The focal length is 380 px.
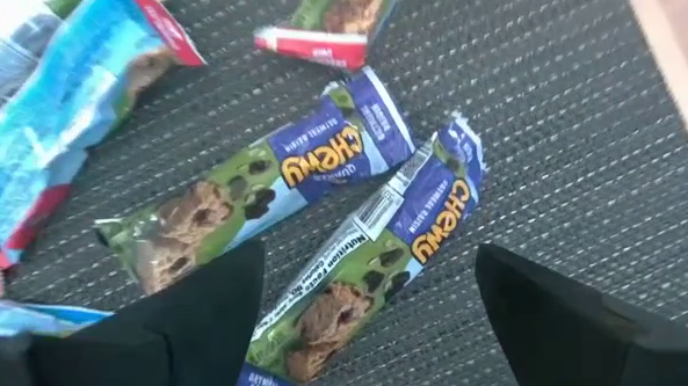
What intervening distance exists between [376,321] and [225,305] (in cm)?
9.3

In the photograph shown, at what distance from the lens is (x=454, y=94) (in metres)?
0.154

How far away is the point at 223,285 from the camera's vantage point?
0.246 ft

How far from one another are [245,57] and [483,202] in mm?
113

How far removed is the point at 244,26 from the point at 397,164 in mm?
82

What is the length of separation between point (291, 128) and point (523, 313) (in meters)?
0.095

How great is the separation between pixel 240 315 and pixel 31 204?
0.348 ft

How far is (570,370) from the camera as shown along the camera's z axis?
0.071 metres

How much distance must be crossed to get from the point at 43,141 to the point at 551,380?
166mm

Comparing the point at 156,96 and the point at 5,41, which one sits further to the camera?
the point at 156,96

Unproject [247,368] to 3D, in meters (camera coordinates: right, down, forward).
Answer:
(-0.034, 0.063, 0.133)

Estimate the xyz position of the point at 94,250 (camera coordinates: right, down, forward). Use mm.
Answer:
(-102, 24, 152)

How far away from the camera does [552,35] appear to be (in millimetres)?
154

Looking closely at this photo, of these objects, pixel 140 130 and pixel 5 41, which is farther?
pixel 140 130

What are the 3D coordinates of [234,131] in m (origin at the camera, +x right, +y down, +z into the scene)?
(-0.044, -0.025, 0.153)

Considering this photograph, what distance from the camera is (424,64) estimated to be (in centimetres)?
15.4

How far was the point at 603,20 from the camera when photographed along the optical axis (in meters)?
0.154

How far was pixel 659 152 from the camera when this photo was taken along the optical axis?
0.510 feet

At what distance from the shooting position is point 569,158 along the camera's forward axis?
15.5 cm

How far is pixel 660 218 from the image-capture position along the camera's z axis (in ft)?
0.512

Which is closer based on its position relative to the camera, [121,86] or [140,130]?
[121,86]
